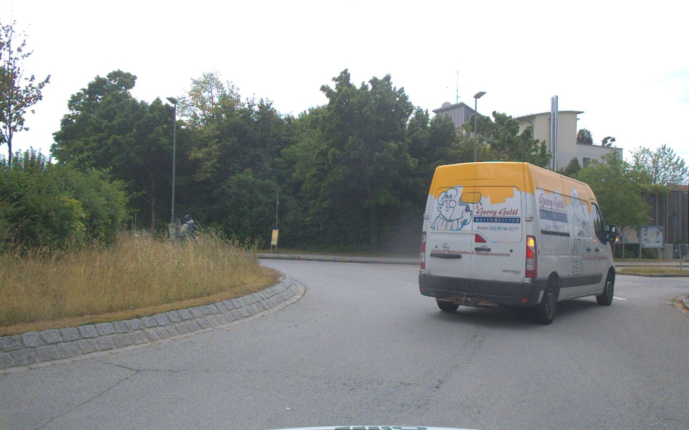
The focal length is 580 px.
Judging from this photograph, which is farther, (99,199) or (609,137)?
(609,137)

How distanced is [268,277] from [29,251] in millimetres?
5023

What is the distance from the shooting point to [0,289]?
703cm

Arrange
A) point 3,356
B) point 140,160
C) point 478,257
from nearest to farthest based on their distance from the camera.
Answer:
1. point 3,356
2. point 478,257
3. point 140,160

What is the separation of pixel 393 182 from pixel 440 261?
21.2 m

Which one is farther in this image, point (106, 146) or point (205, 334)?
point (106, 146)

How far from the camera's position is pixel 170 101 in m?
33.2

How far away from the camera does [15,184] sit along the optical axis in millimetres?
10453

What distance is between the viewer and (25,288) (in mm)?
7518

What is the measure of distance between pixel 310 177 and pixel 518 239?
22.9 meters

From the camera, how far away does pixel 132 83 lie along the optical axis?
4866 centimetres

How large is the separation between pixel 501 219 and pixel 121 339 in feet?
18.0

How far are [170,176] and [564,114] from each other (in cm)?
3585

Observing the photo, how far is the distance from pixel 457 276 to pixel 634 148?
5806 cm

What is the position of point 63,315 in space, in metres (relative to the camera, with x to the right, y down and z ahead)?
(-3.33, 1.16, 6.74)

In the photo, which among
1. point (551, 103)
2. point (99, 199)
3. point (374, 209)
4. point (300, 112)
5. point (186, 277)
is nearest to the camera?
point (186, 277)

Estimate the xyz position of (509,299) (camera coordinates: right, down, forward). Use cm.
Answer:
(234, 124, 856)

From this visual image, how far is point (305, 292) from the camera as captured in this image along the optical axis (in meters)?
12.0

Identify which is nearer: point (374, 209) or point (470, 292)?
point (470, 292)

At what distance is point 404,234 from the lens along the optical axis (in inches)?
1257

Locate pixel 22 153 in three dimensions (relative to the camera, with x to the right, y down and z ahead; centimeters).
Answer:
(-694, -117, 1228)

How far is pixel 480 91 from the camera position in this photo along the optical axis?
3008 centimetres

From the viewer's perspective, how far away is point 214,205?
35.8m
